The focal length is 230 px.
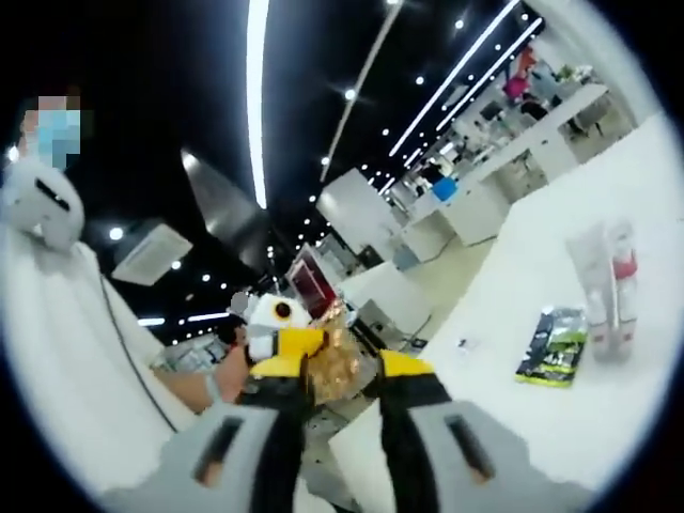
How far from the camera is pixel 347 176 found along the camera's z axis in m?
4.758

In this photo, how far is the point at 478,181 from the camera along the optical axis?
7.079 ft

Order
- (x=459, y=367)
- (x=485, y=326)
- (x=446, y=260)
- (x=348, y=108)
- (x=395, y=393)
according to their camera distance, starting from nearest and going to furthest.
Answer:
(x=395, y=393), (x=459, y=367), (x=485, y=326), (x=348, y=108), (x=446, y=260)

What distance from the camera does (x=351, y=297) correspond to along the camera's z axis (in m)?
1.987

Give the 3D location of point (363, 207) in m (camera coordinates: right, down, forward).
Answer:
(0.424, -0.978, 4.611)

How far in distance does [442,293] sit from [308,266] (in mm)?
2075

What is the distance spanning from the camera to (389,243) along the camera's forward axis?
444.5cm

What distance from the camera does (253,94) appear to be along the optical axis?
1.384m

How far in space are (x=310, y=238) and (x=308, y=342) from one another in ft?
17.398

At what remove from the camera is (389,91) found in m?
3.061

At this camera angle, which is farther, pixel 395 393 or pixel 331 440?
pixel 331 440

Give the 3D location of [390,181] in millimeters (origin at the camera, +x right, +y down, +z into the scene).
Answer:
(1103, -1725, 4987)

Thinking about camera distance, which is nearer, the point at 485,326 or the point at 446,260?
the point at 485,326

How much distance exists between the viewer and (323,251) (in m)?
5.242

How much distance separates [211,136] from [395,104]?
3.394 metres

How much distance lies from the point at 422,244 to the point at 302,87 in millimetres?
2910

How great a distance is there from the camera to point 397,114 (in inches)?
154.21
